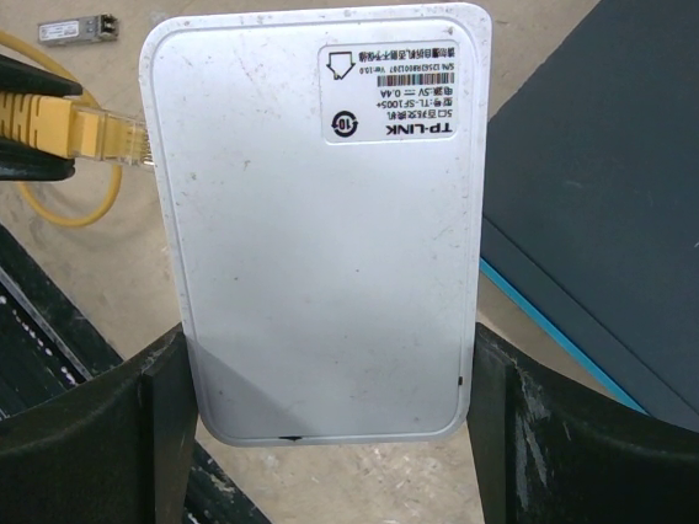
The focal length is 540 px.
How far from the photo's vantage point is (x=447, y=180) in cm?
11.4

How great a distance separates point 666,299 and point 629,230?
1.44 inches

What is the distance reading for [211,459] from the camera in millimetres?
345

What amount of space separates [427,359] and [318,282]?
33mm

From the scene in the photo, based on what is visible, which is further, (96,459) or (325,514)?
(325,514)

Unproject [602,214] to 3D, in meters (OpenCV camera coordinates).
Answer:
(0.121, -0.023, 0.257)

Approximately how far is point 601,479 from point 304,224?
0.074 m

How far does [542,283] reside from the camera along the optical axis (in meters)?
0.263

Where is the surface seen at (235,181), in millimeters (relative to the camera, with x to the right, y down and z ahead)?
(-24, -17, 113)

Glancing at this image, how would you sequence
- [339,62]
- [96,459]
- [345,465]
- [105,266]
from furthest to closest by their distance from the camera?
[105,266] > [345,465] > [339,62] > [96,459]

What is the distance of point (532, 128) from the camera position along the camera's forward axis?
0.864 feet

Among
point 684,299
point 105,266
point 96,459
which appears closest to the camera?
point 96,459

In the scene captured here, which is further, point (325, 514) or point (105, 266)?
point (105, 266)

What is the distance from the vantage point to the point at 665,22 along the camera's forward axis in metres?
0.251

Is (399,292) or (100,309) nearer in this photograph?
(399,292)

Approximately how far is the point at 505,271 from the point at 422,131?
0.171 m

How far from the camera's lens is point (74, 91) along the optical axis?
0.128 meters

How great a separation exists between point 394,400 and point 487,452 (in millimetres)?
26

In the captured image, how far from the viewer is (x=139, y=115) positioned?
13.82 inches

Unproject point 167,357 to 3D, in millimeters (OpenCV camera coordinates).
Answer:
(-39, 20, 112)

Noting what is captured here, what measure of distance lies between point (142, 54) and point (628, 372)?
24.8 cm

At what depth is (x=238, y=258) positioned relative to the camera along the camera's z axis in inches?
4.70

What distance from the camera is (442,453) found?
0.315 metres
